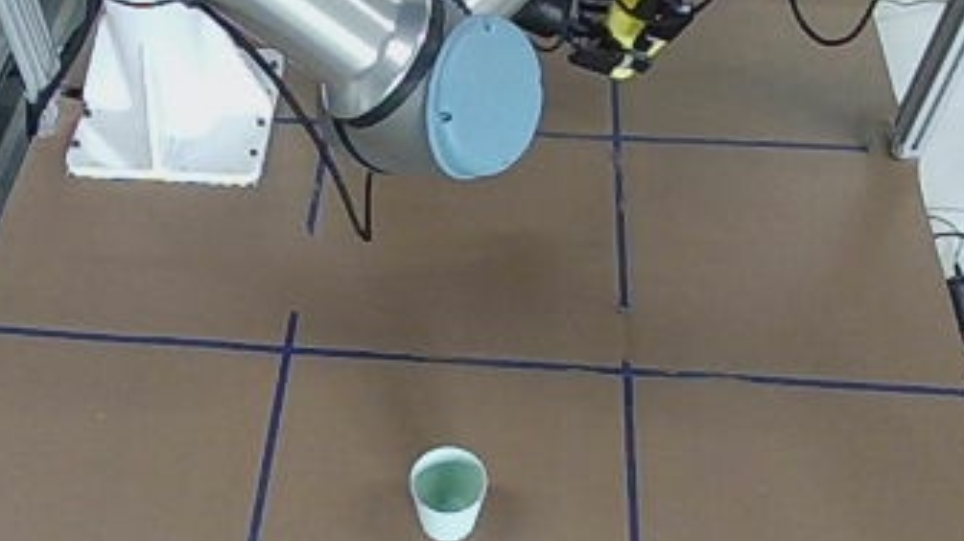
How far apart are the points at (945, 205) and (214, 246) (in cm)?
103.9
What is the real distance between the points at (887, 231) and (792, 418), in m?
0.34
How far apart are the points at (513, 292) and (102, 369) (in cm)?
50.0
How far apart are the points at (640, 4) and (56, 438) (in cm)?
82.2
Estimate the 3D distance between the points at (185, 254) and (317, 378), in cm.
26.2
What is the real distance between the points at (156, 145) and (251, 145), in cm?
12.4
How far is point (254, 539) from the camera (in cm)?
111.5
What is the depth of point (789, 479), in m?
1.16
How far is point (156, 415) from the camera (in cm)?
119.9
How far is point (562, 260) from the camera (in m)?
1.34
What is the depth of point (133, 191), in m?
1.40
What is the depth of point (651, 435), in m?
1.19
